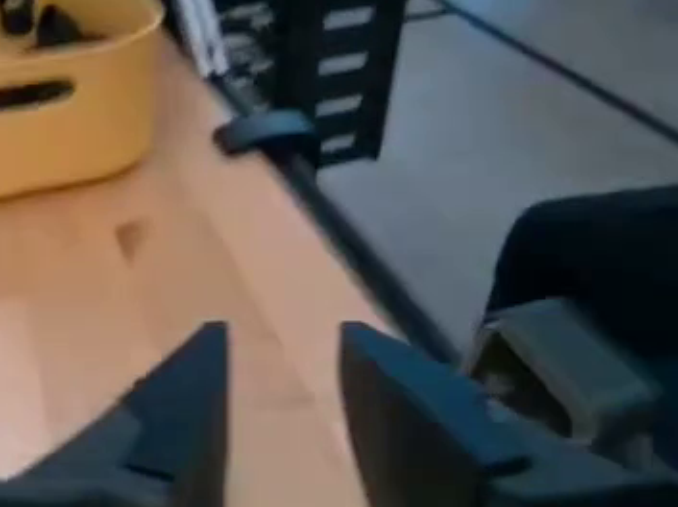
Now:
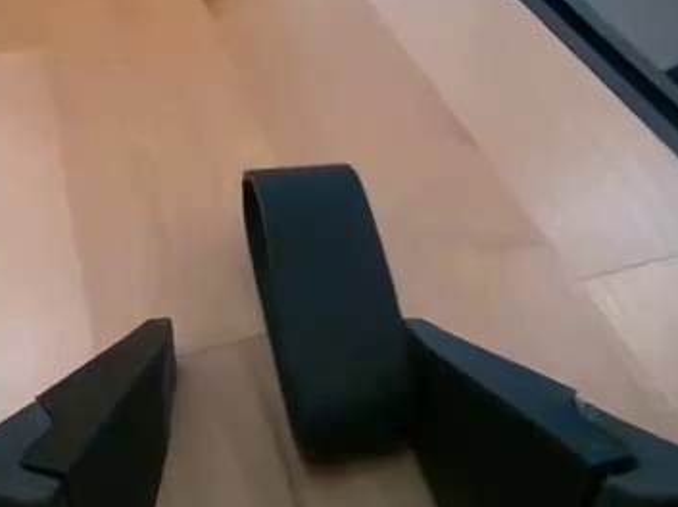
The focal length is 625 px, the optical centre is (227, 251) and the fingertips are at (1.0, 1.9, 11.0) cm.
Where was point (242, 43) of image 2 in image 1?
[146, 282]
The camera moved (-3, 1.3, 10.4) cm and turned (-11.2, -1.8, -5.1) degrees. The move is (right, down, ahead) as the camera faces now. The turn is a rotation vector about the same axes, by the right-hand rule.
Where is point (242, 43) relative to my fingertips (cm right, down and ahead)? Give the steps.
Match in image 1: (146, 282)
Lens distortion: small
With the camera's turn undone = (146, 282) rotated by (11.2, 1.8, 5.1) degrees = (168, 153)
Parallax in y = 153 - 43 = 110 px
Pixels from centre = 153 - 251 = -98 px
Depth = (focal length * move down - pixels from centre * move ahead) / parallax = (625 * 1.3 - (-98) * 10.4) / 110 = (812.5 - (-1019.2)) / 110 = 1831.7 / 110 = 16.7 cm
Right of the camera = (x - centre x) * depth / focal length = (242 - 227) * 16.7 / 625 = 0.4 cm
Down from the camera = (y - centre y) * depth / focal length = (43 - 251) * 16.7 / 625 = -5.6 cm
From the fingertips = (right, down, depth) - fingertips = (0.4, -5.6, 16.7) - (1.0, 1.9, 11.0) = (-0.6, -7.5, 5.7) cm
Is that point where the fingertips would close? no
